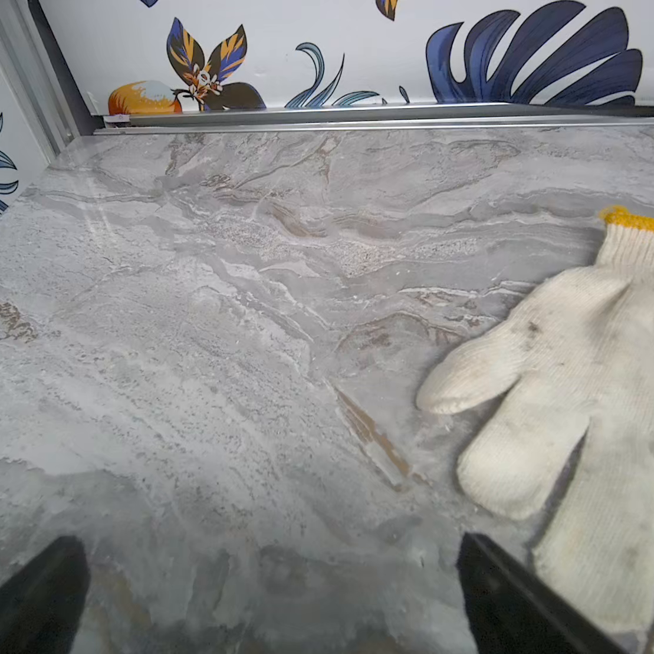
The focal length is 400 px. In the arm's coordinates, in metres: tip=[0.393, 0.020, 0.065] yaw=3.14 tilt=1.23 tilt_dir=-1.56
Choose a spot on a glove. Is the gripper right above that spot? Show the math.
Glove: pixel (634, 397)
Where the gripper would land: (284, 613)
Error right in the image ≈ 0.149 m
Error up in the image ≈ 0.066 m
Image right, in the arm's axes = (cos(yaw), sin(yaw)) = (cos(3.14), sin(3.14)) = (-1.000, 0.002)
Image up, in the arm's axes = (-sin(yaw), cos(yaw)) = (-0.002, -1.000)
Move = error right × image right + error up × image up = 0.149 × (-1.000, 0.002) + 0.066 × (-0.002, -1.000) = (-0.149, -0.066) m
Target = tip + move = (0.393, 0.020) + (-0.149, -0.066) = (0.244, -0.046) m
Length of the move = √((-0.149)² + (-0.066)²) = 0.163 m
Lined up (within 0.02 m)? 0.163 ≥ 0.02, so no
